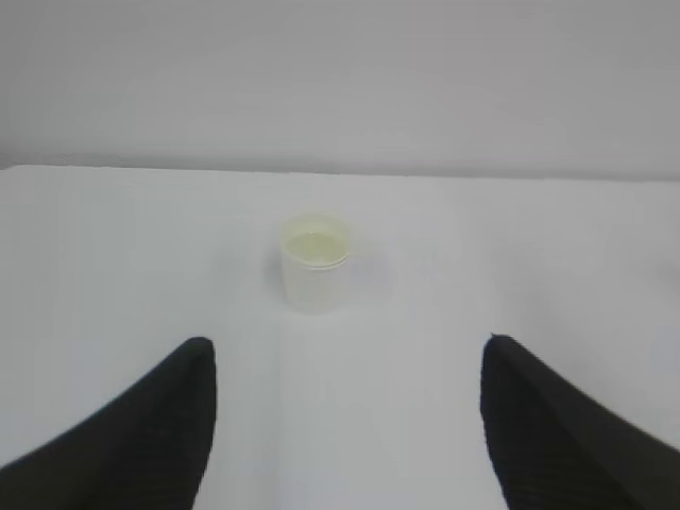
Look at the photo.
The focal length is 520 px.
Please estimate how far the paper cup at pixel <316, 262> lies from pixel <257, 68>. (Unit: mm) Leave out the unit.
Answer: 271
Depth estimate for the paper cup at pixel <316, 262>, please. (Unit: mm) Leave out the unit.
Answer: 464
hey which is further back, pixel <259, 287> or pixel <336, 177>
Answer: pixel <336, 177>
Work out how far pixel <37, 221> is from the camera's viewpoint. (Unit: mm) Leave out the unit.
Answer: 588
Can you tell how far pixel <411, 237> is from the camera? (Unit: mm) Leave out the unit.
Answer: 626
